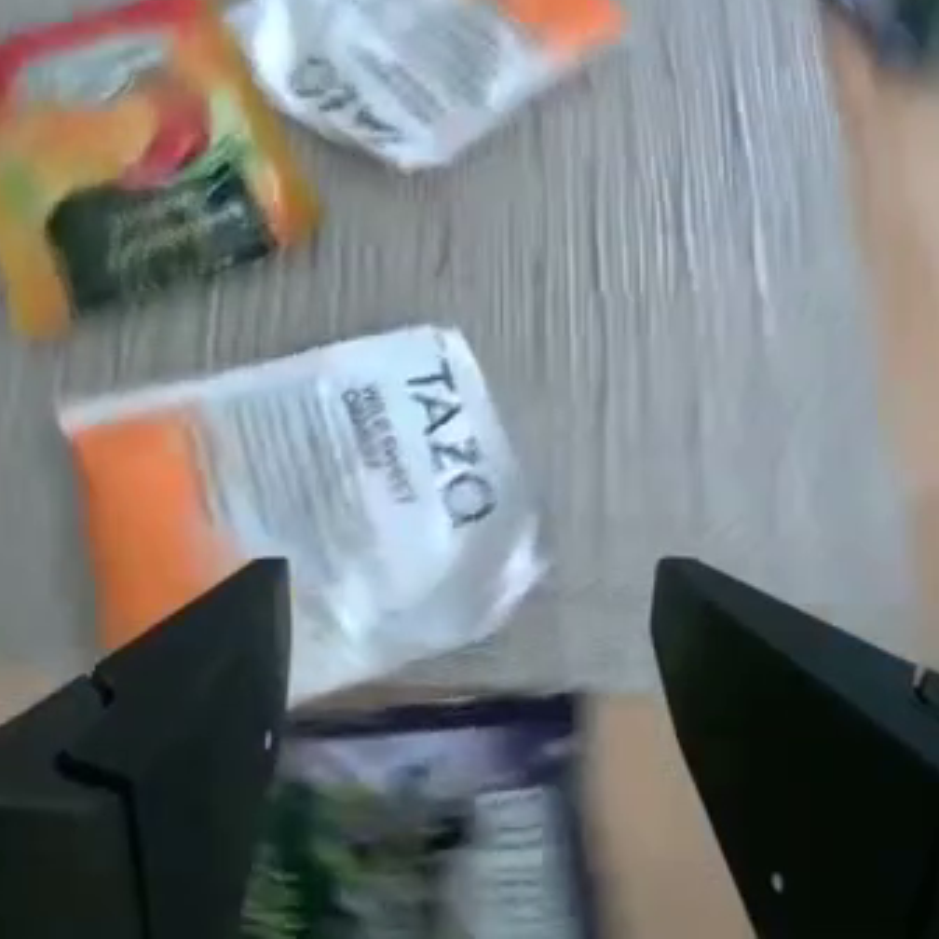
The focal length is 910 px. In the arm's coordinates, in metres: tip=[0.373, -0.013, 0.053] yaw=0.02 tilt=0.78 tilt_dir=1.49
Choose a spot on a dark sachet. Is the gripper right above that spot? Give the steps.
Dark sachet: pixel (412, 814)
Going straight down, the gripper lands at: (424, 678)
Offset right in the picture ≈ -0.001 m
Offset up in the picture ≈ -0.023 m
Picture right, in the arm's axes = (cos(yaw), sin(yaw)) = (cos(0.02), sin(0.02)) = (1.000, 0.020)
Picture up, in the arm's axes = (-sin(yaw), cos(yaw)) = (-0.020, 1.000)
Move = offset right × picture right + offset up × picture up = -0.001 × (1.000, 0.020) + (-0.023) × (-0.020, 1.000) = (-0.001, -0.023) m
New position = tip + move = (0.373, -0.013) + (-0.001, -0.023) = (0.372, -0.036) m
Length of the move = √((-0.001)² + (-0.023)²) = 0.023 m
Lined up (within 0.02 m)? 0.023 ≥ 0.02, so no
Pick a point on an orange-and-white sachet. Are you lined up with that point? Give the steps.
Orange-and-white sachet: pixel (303, 507)
Going straight down, the gripper lands at: (424, 678)
Offset right in the picture ≈ -0.023 m
Offset up in the picture ≈ 0.030 m
Picture right, in the arm's axes = (cos(yaw), sin(yaw)) = (cos(0.02), sin(0.02)) = (1.000, 0.020)
Picture up, in the arm's axes = (-sin(yaw), cos(yaw)) = (-0.020, 1.000)
Move = offset right × picture right + offset up × picture up = -0.023 × (1.000, 0.020) + 0.030 × (-0.020, 1.000) = (-0.024, 0.030) m
New position = tip + move = (0.373, -0.013) + (-0.024, 0.030) = (0.349, 0.017) m
Length of the move = √((-0.024)² + 0.030²) = 0.038 m
Lined up (within 0.02 m)? 0.038 ≥ 0.02, so no
